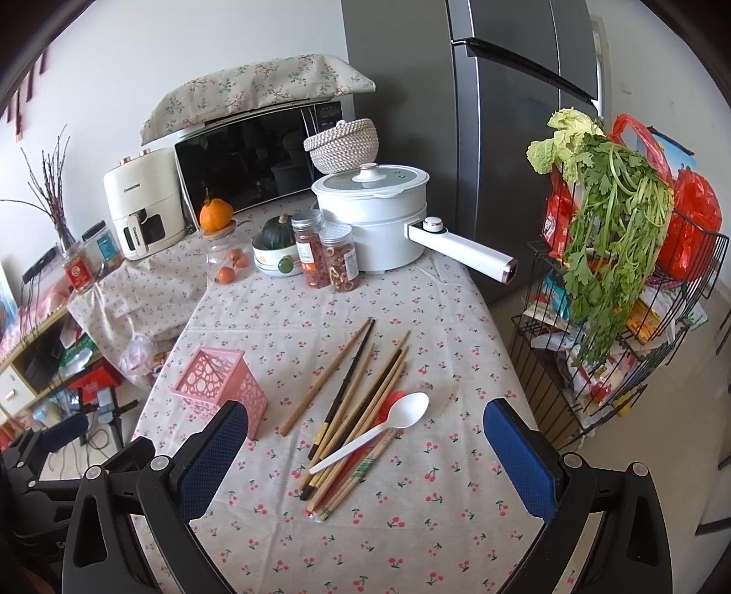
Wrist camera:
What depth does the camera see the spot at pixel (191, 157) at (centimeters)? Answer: 49.3 cm
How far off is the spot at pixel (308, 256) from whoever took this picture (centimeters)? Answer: 50.3 cm
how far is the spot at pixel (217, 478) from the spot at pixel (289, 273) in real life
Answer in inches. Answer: 21.2 in
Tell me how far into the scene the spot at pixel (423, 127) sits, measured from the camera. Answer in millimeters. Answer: 619 mm
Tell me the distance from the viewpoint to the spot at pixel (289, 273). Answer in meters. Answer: 0.578 m
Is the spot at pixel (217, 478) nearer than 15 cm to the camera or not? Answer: Yes
